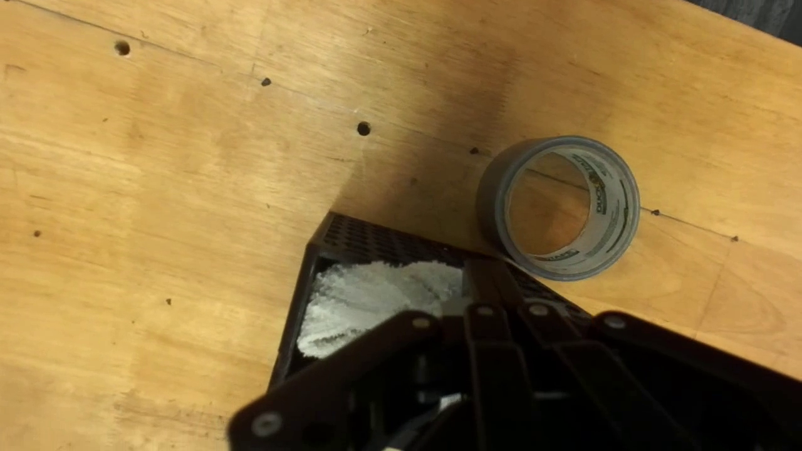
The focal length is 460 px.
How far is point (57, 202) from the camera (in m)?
0.299
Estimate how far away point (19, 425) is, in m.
0.318
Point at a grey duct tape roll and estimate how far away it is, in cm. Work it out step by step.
Pixel: (586, 257)
Edges: (557, 137), (557, 280)
Apparent size = 280 - 137 = 143 px
Actual size ~ 8.8 cm
Depth = focal length * actual size / apparent size = 460 * 8.8 / 143 = 28.3 cm
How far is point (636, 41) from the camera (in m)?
0.316
